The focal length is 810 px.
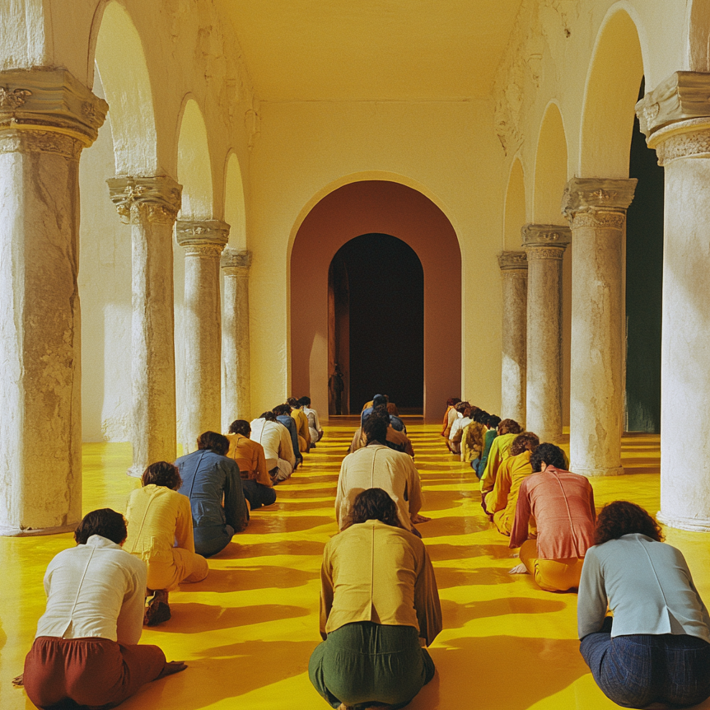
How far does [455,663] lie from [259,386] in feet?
46.7

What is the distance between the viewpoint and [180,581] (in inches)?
202

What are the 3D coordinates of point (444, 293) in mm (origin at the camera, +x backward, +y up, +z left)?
(-21944, 1653, -2412)

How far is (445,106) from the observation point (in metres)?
18.1

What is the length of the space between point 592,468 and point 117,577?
26.2 feet

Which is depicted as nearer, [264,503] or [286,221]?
[264,503]

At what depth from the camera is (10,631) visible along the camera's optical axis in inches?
181

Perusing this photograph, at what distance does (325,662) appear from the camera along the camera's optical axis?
3.40 m

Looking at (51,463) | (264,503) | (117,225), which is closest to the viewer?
(51,463)

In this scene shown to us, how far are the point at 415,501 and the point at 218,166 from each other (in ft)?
31.5

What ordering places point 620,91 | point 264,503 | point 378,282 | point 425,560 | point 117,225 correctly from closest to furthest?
point 425,560, point 264,503, point 620,91, point 117,225, point 378,282

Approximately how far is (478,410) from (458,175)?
7.35 metres

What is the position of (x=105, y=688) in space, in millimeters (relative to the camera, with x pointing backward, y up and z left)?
(-3400, -1388, 1041)

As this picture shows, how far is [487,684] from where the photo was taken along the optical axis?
3.72 metres

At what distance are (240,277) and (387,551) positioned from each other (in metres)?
14.4

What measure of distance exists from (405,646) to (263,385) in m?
14.8

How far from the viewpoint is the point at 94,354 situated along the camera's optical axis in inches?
656

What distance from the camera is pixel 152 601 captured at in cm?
481

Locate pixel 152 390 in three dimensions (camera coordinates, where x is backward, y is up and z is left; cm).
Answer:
(-1028, -45, 253)

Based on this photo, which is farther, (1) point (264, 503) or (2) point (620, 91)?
(2) point (620, 91)

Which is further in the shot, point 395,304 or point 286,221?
point 395,304

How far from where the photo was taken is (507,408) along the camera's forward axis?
1680cm

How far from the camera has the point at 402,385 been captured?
31167 millimetres
